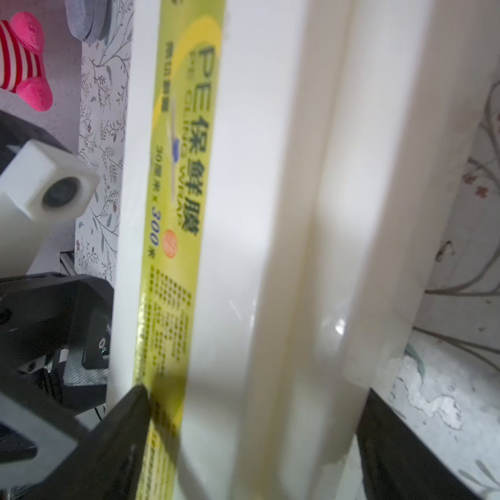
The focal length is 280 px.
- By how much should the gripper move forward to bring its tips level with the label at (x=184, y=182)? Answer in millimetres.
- 10 millimetres
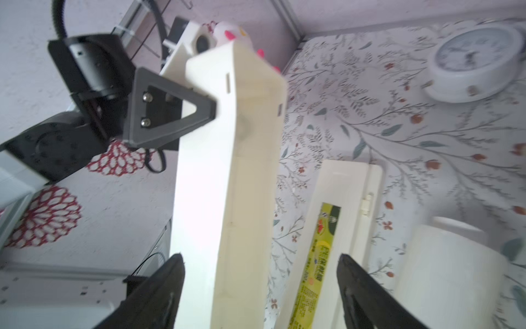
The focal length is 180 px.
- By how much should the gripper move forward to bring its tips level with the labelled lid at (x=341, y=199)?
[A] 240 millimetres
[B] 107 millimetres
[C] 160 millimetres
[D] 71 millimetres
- C
